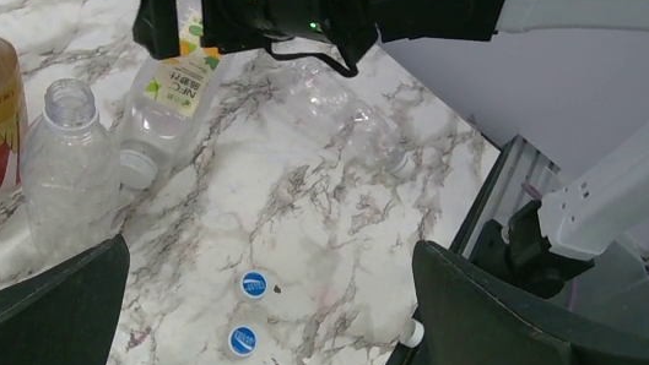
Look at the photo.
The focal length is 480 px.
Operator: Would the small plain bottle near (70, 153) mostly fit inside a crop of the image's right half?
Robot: No
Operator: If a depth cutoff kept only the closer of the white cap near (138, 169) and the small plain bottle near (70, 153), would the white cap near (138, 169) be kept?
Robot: No
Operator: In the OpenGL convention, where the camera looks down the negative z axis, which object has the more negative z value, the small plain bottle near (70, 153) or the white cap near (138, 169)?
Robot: The white cap
